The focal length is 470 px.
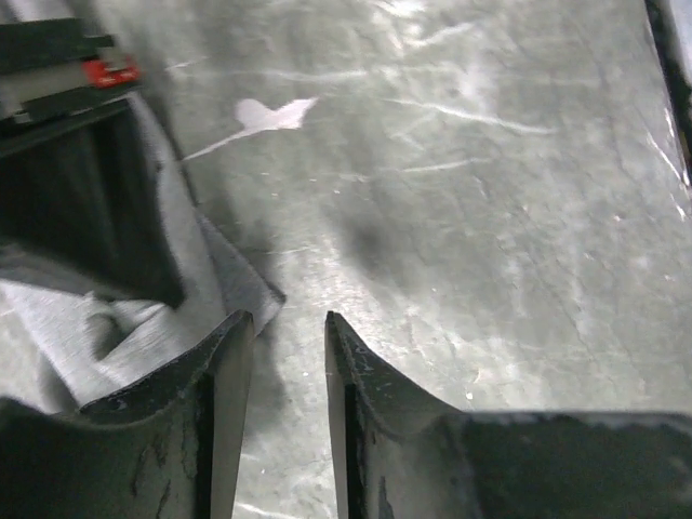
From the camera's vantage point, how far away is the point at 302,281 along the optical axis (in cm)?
19.2

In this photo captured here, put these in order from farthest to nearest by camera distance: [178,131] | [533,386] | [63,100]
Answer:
1. [178,131]
2. [533,386]
3. [63,100]

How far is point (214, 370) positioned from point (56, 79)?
0.090 m

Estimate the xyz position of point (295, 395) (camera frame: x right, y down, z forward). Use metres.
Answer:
(-0.023, 0.060, 0.206)

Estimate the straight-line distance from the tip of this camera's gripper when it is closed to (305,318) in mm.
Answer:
48

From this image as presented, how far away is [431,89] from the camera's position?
16.1 centimetres

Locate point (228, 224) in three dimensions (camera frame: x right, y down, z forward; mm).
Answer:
(-51, -15, 197)

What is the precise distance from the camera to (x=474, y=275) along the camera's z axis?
170mm

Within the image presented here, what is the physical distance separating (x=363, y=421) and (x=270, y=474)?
17.7 centimetres

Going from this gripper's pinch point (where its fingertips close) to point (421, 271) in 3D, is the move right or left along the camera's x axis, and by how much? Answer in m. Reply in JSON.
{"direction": "right", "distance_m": 0.046}

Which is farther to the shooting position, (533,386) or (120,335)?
(533,386)

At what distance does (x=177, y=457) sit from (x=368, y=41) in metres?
0.148

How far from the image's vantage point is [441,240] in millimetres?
171

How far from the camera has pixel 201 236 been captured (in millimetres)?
199

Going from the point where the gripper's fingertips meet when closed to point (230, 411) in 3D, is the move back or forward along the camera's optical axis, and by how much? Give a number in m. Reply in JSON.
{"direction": "back", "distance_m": 0.045}

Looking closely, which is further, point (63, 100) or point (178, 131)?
point (178, 131)

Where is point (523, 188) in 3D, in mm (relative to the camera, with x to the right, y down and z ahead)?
(58, -23, 159)

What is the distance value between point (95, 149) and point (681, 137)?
17.6 cm

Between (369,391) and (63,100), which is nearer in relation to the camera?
(369,391)

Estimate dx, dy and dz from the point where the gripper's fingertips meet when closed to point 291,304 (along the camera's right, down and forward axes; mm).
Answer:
(-5, 1, 48)

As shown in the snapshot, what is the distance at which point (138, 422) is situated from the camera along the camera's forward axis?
0.058 metres

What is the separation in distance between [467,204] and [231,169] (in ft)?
0.310

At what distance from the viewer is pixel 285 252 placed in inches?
7.53

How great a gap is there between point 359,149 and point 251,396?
12.2 centimetres

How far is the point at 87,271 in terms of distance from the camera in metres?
0.139

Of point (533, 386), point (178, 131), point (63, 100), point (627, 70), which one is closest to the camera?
point (63, 100)

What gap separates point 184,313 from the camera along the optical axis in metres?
0.179
